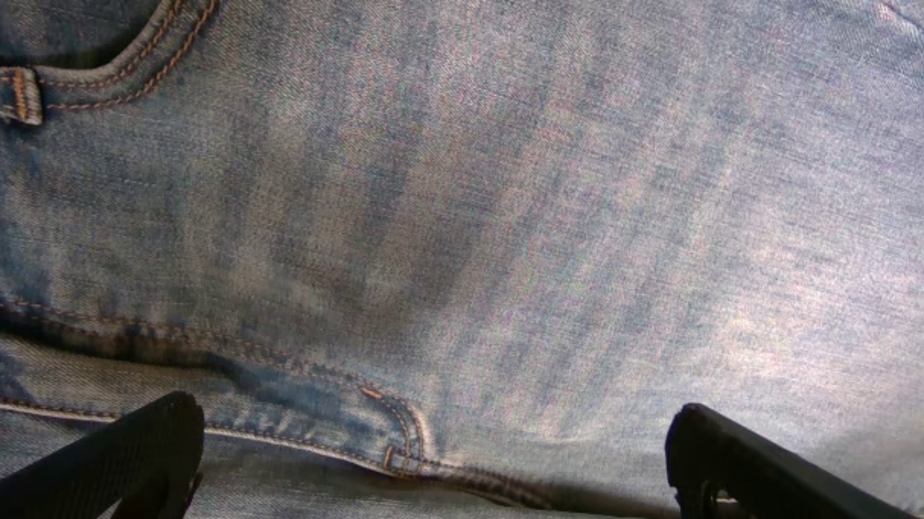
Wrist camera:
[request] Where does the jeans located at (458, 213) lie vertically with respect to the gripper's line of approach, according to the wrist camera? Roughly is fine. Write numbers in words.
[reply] up by eleven millimetres
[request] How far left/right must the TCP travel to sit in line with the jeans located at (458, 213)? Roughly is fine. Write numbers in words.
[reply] right by seven millimetres
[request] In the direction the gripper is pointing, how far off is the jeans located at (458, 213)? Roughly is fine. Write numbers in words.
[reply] seventy-nine millimetres
